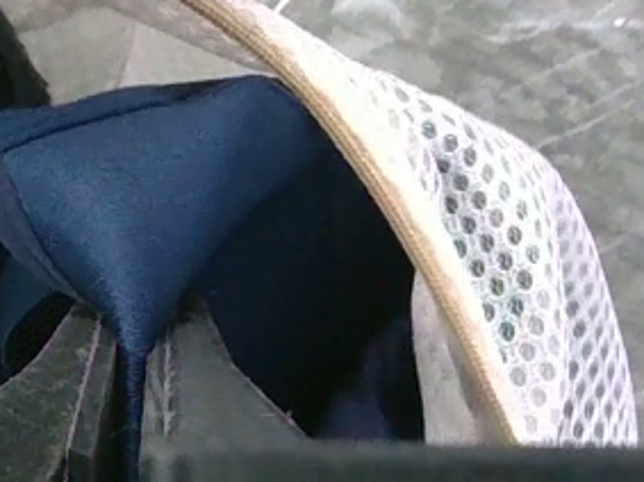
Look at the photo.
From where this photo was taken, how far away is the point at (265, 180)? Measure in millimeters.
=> 144 mm
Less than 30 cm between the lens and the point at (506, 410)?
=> Yes
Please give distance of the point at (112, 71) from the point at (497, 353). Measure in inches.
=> 3.4 in
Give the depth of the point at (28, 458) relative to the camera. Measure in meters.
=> 0.080 m
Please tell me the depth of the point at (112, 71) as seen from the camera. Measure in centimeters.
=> 18.5 cm
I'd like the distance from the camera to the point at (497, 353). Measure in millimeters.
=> 159 mm
